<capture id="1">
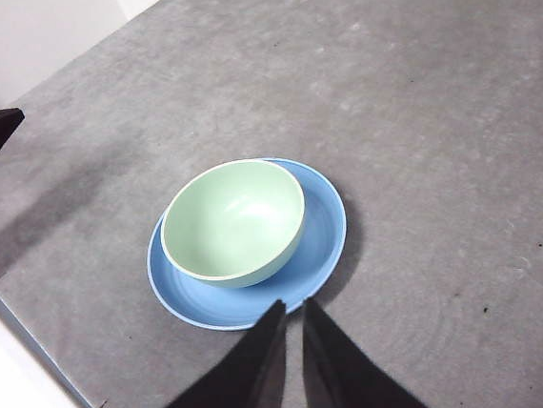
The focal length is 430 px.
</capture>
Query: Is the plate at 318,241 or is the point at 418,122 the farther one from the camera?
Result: The point at 418,122.
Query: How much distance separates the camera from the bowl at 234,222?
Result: 0.45 metres.
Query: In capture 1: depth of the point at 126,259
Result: 0.47 metres.
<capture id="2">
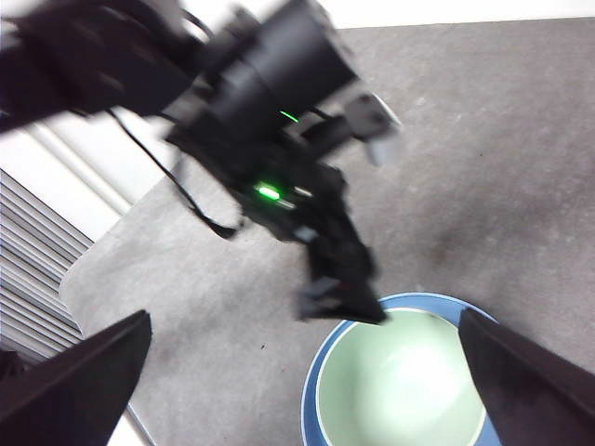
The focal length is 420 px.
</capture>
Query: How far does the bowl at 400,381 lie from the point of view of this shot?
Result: 0.38 metres.
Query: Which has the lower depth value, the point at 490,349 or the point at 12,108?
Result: The point at 490,349.
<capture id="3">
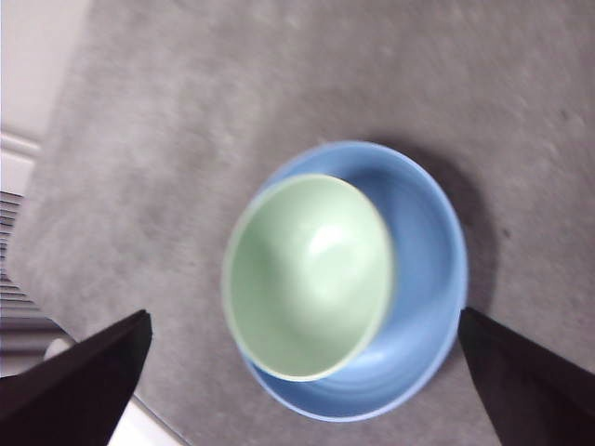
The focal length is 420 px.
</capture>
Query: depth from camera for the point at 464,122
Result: 0.30 metres.
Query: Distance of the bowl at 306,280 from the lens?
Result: 0.34 metres.
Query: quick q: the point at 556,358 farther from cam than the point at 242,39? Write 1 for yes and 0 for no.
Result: 0
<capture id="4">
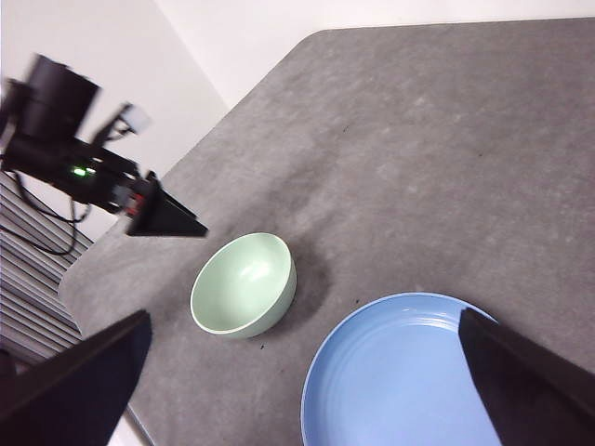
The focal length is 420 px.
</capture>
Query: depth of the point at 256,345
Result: 0.49 metres.
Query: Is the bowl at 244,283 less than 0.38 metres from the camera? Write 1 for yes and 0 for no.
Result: 0
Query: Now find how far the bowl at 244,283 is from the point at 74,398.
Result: 0.47 metres.
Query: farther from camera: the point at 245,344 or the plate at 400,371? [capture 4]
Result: The point at 245,344.
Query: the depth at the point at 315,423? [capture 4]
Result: 0.39 metres.
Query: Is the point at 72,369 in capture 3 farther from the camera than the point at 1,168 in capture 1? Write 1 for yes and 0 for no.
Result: 0
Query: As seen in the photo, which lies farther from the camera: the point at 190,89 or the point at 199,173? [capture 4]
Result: The point at 190,89.
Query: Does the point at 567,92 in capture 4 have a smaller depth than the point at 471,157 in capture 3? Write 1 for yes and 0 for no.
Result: 0
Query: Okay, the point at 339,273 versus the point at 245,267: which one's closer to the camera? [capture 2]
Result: The point at 339,273.
